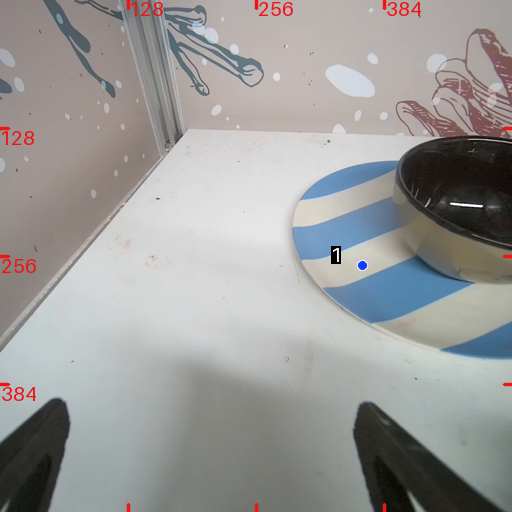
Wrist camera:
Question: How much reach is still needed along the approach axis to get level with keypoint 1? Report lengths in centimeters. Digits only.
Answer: 13.0

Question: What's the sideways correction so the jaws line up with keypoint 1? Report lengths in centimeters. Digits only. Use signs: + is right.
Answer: 11.5

